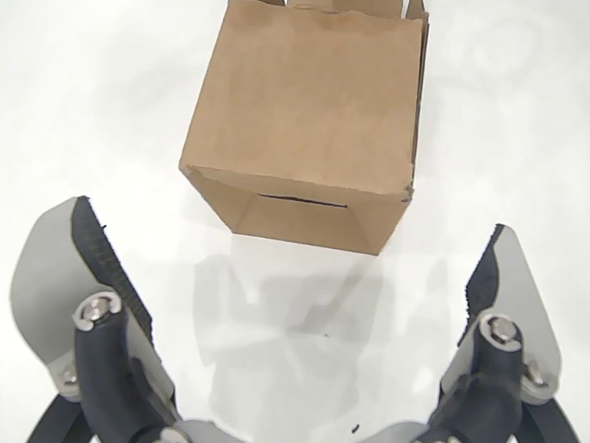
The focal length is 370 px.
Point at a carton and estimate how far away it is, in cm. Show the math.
Position in the image: (301, 136)
Opposite edges: (198, 97), (417, 119)
Apparent span = √((417 − 198)² + (119 − 97)²) = 220 px
Actual span ≈ 8.0 cm
Depth = focal length × actual span / apparent span = 370 × 8.0 / 220 = 13.5 cm
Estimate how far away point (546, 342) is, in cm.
8.4
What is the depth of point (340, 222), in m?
0.162
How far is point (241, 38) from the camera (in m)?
0.144
